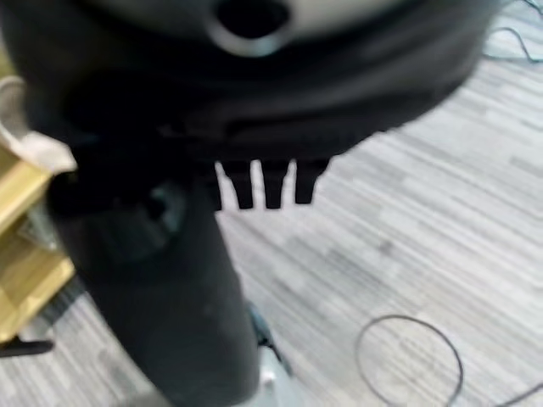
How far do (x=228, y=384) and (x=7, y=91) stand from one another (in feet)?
1.821

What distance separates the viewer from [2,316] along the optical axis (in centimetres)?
47.8

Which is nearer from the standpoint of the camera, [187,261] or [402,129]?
[187,261]

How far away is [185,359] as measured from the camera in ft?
0.276

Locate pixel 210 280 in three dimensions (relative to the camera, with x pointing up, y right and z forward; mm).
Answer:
(-22, -19, 80)

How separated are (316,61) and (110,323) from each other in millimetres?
84

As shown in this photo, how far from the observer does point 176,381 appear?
0.289 feet

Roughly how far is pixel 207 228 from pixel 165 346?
39 millimetres

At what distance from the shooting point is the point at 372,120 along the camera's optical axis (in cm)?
5.8

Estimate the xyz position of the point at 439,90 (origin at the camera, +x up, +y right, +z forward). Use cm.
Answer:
(2.5, 3.5, 5.3)

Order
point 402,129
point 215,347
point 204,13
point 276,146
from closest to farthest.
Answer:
point 204,13, point 276,146, point 215,347, point 402,129

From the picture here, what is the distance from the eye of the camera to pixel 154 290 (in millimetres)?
68

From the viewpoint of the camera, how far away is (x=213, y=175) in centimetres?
8.0

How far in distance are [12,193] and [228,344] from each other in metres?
0.498

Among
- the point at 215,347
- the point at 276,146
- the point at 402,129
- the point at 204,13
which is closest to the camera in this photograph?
the point at 204,13

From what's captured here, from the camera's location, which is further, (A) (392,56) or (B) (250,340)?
(B) (250,340)

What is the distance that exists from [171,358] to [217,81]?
82 mm

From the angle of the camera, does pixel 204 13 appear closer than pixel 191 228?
Yes

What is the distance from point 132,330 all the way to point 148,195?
1.65 inches

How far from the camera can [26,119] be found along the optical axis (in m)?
0.062

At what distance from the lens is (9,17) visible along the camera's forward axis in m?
0.042

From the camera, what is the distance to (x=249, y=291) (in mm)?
552

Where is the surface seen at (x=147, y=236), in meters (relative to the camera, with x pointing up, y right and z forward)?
(-0.006, -0.030, 0.061)
